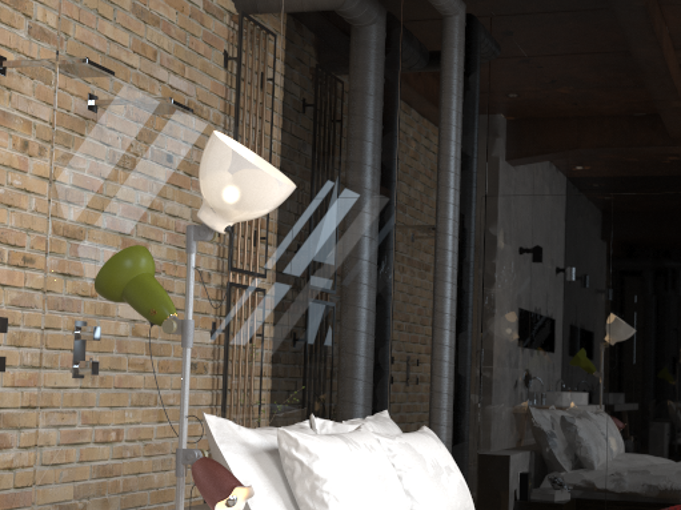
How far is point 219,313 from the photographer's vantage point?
415cm

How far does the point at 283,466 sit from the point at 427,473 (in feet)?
3.01

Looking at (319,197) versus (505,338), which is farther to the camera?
(505,338)

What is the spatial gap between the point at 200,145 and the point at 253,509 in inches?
49.3

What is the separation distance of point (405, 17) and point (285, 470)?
3.95 meters

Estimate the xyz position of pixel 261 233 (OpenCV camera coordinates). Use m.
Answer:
(-0.29, -0.08, 4.47)

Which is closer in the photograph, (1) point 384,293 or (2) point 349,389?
(2) point 349,389

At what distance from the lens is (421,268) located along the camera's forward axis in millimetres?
6761

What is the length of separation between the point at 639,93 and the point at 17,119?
3318 mm

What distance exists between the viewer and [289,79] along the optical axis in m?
4.72

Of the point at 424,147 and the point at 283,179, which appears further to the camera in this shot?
the point at 424,147

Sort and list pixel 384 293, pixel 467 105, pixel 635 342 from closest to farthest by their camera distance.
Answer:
pixel 384 293 < pixel 635 342 < pixel 467 105

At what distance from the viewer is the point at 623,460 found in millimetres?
6219

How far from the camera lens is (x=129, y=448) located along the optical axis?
11.8 feet

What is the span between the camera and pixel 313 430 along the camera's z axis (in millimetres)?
4407

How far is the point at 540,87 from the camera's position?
261 inches

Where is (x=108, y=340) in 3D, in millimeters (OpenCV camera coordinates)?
(-672, 250, 3508)

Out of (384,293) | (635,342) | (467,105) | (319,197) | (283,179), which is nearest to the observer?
(283,179)

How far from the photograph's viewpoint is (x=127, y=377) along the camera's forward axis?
142 inches

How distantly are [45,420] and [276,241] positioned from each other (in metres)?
1.56

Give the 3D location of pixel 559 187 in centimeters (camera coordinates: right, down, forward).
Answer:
(122, -38, 652)

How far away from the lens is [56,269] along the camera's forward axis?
328 cm

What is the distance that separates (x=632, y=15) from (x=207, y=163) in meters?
4.03
